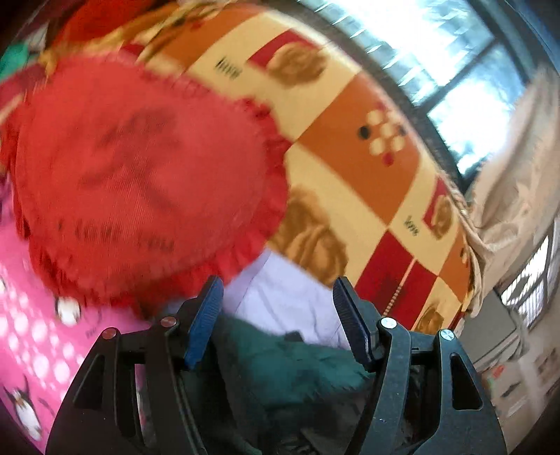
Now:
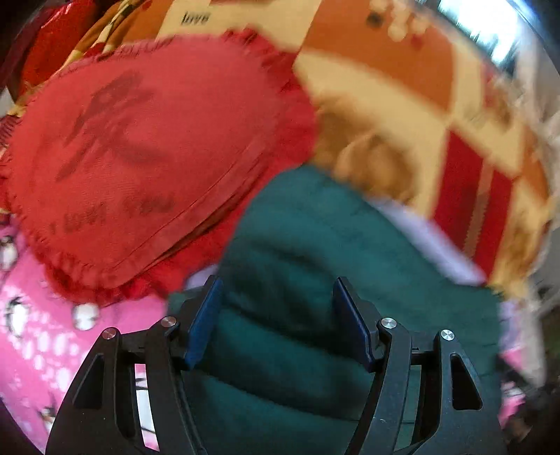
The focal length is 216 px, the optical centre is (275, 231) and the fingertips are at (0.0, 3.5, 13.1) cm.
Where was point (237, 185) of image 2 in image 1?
[219, 246]
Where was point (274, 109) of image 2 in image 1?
[260, 189]
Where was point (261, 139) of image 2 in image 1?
[245, 214]
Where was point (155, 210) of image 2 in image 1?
[158, 248]
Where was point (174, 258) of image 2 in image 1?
[159, 285]
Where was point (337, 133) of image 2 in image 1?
[297, 222]
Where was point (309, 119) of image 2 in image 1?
[282, 205]
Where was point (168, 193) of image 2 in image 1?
[171, 237]
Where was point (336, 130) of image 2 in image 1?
[296, 219]
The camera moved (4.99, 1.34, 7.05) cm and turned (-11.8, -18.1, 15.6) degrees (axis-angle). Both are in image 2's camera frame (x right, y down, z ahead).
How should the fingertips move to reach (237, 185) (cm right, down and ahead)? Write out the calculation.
Same point in image 1: (219, 246)
Lens distortion: small
Corrected for the turn = (219, 246) rotated by (11.8, 18.1, -15.6) degrees = (288, 207)
Parallax in x = 288 − 237 = 51 px
Pixels from centre = 288 − 275 = 13 px
Depth = (focal length × move right − pixels from centre × move ahead) ÷ parallax = (216 × 4.99 − 13 × 7.05) ÷ 51 = (1077.84 − 91.65) ÷ 51 = 986.19 ÷ 51 = 19.3 cm
Right of the camera ≈ -3.6 cm
Down from the camera ≈ -4.2 cm
Offset = (right, down, depth) − fingertips = (-3.6, -4.2, 19.3) − (0.0, 3.5, 13.1) = (-3.6, -7.7, 6.2) cm
Would the fingertips close on that exact spot? no
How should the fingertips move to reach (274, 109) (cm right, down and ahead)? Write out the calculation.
Same point in image 1: (260, 189)
Lens distortion: noticeable, but triangulation still works here
Corrected for the turn = (260, 189) rotated by (11.8, 18.1, -15.6) degrees = (312, 135)
Parallax in x = 312 − 274 = 38 px
Pixels from centre = 312 − 275 = 37 px
Depth = (focal length × move right − pixels from centre × move ahead) ÷ parallax = (216 × 4.99 − 37 × 7.05) ÷ 38 = (1077.84 − 260.85) ÷ 38 = 816.99 ÷ 38 = 21.5 cm
Right of the camera ≈ -0.1 cm
Down from the camera ≈ -13.6 cm
Offset = (right, down, depth) − fingertips = (-0.1, -13.6, 21.5) − (0.0, 3.5, 13.1) = (-0.1, -17.1, 8.4) cm
Would the fingertips close on that exact spot? no
